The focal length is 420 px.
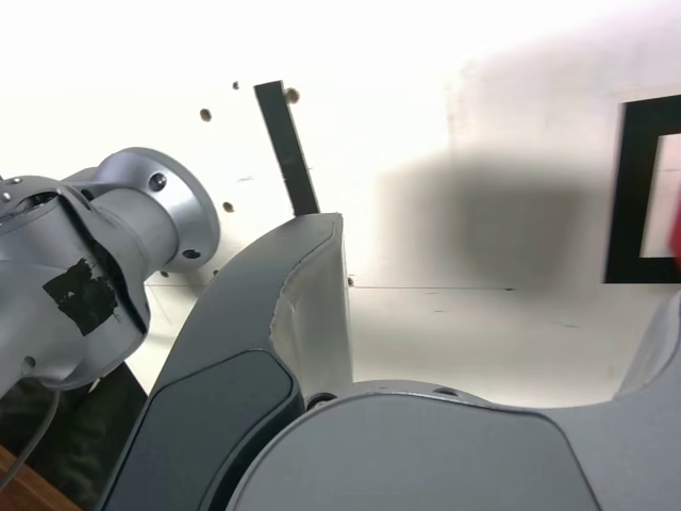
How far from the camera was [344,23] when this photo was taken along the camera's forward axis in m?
0.214

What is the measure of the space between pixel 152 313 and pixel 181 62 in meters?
0.253

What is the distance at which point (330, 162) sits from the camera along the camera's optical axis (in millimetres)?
260

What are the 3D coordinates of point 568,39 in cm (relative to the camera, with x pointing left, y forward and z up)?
(-10.6, 18.8, 9.9)

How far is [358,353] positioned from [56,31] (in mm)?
315

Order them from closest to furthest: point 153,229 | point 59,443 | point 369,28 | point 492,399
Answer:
point 369,28 < point 153,229 < point 492,399 < point 59,443

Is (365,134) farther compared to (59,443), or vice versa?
(59,443)

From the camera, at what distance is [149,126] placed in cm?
28.8

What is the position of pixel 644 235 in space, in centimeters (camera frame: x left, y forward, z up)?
(-16.8, 22.6, 1.1)

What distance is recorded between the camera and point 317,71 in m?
0.232

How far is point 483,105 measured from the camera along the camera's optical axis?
0.215 metres

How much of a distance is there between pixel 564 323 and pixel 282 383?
0.852 ft

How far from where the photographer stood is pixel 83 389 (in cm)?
77.6

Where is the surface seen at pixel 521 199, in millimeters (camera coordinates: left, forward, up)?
(-105, 236, 32)

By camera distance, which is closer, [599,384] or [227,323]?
[227,323]

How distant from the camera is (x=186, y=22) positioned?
0.239m

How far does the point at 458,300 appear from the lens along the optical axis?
0.289m

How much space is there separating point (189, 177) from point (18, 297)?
130 millimetres

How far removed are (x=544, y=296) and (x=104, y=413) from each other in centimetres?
79.3

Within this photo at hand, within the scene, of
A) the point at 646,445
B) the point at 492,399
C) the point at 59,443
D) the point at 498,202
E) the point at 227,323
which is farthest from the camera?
the point at 59,443

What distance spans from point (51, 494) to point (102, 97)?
2.304 ft

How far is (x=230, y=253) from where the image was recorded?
331mm

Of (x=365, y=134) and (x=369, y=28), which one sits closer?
(x=369, y=28)
